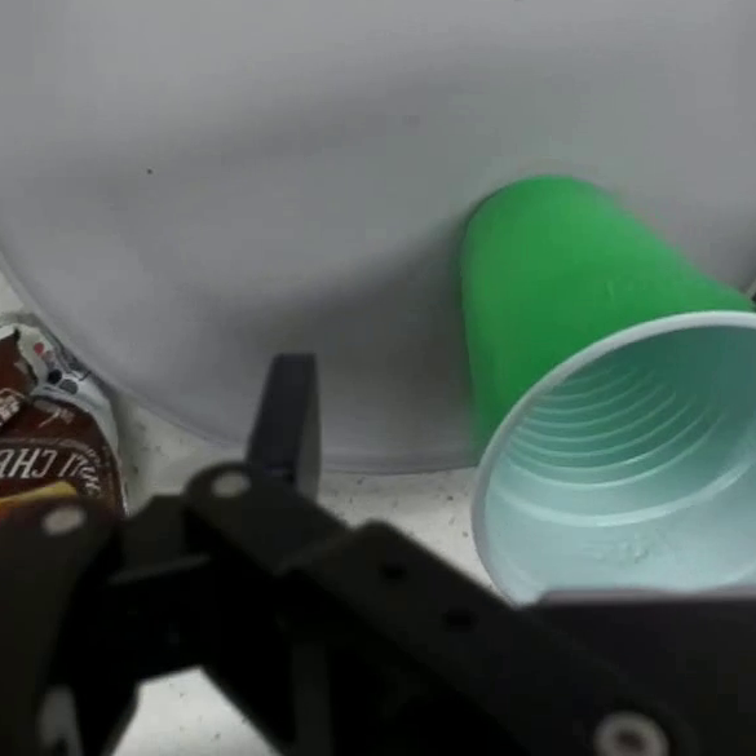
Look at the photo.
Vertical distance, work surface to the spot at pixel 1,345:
3.8 cm.
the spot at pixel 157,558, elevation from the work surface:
19.8 cm.
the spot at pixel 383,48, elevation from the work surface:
0.0 cm.
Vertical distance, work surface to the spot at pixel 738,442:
9.5 cm.
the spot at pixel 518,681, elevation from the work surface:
23.1 cm.
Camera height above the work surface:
28.2 cm.
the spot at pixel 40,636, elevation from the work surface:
21.7 cm.
